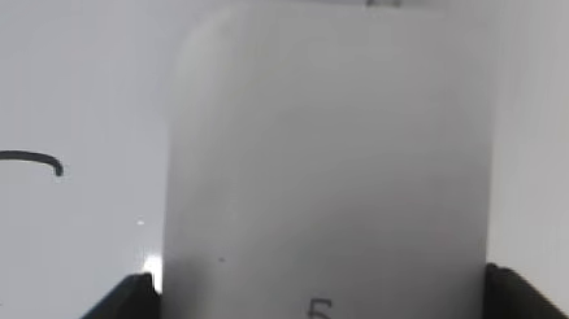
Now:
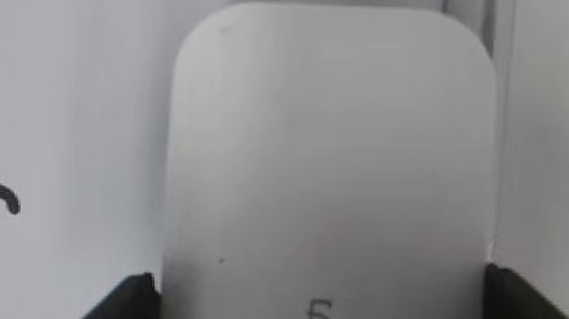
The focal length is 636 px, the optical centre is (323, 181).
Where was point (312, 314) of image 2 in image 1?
moved
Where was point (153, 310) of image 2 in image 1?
on the gripper
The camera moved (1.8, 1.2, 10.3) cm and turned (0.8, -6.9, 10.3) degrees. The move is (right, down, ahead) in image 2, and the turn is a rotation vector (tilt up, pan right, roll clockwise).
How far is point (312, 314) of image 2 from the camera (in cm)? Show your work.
Match in image 1: it moved, so can't triangulate
Depth by eye ≈ 10.9 cm
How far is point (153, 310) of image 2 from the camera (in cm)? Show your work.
Match in image 1: it moves with the camera, so can't triangulate
Depth by eye ≈ 10.9 cm
